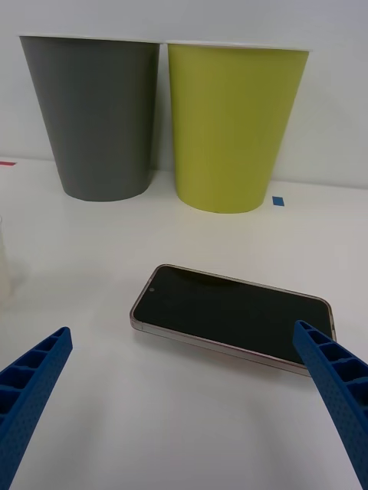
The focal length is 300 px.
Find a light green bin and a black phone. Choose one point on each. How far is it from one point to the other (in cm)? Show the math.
Light green bin: pixel (231, 131), depth ≈ 40.6 cm
Black phone: pixel (231, 310), depth ≈ 25.3 cm
Gap across the image ≈ 21.1 cm
Depth gap = 40.6 - 25.3 = 15.3 cm
Distance = sqrt(gap across the image^2 + depth gap^2) = sqrt(21.1^2 + 15.3^2) = 26.1 cm
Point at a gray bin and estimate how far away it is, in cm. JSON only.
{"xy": [95, 123], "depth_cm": 42.6}
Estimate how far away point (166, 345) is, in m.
0.266
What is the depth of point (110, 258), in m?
0.370
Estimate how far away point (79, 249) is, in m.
0.384
